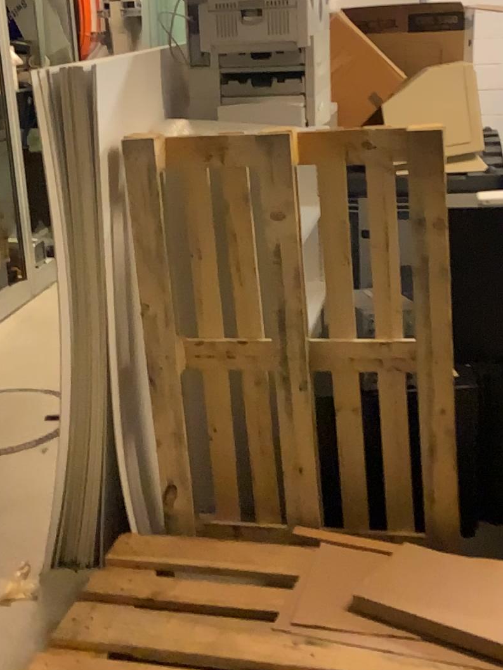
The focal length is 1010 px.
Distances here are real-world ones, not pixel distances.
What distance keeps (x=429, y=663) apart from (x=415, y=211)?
3.44ft

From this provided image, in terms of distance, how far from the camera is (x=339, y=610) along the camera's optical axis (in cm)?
236

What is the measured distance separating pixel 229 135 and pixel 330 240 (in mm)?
389

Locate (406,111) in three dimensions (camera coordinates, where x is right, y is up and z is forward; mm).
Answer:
(588, 849, 3796)

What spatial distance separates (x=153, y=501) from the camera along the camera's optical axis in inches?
112

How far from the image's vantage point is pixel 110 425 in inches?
111

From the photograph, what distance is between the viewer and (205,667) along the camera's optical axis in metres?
2.21

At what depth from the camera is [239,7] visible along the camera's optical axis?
2.86 m

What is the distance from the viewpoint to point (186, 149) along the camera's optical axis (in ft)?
8.57

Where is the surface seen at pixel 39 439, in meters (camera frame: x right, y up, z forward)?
(-0.77, -0.38, 3.67)

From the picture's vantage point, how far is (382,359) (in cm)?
263

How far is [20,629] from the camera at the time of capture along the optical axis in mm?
2591

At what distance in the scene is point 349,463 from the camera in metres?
2.78

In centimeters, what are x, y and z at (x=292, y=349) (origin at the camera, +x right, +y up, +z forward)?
(11, -4, 272)

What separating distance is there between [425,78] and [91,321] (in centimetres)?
182
